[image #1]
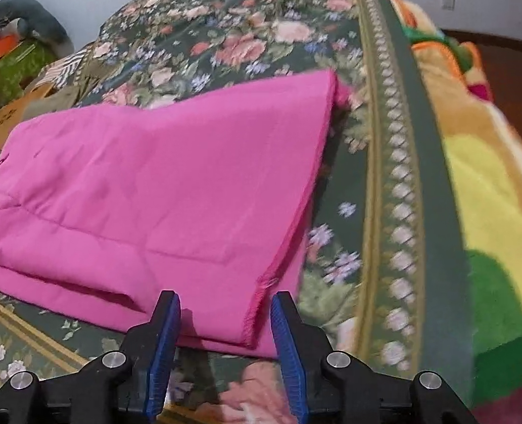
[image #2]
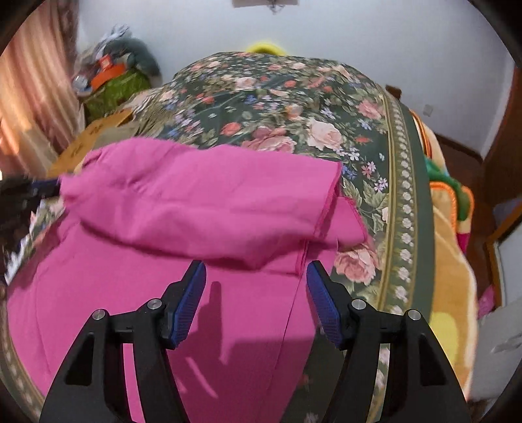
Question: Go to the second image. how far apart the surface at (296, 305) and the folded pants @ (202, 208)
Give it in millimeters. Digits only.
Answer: 98

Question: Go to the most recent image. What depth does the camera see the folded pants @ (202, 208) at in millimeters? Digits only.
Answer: 151

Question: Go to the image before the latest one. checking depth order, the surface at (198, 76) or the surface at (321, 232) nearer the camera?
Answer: surface at (321, 232)

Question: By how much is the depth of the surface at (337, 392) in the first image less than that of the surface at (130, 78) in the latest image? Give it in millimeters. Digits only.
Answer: 1009

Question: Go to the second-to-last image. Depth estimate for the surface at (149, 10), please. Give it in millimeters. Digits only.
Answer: 617

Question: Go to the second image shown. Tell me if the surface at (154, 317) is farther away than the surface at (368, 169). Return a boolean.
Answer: false

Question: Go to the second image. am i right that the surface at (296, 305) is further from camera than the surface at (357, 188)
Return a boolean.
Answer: false

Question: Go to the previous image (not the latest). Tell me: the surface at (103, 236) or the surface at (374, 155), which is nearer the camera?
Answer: surface at (103, 236)

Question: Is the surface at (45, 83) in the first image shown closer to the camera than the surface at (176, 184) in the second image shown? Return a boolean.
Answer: false

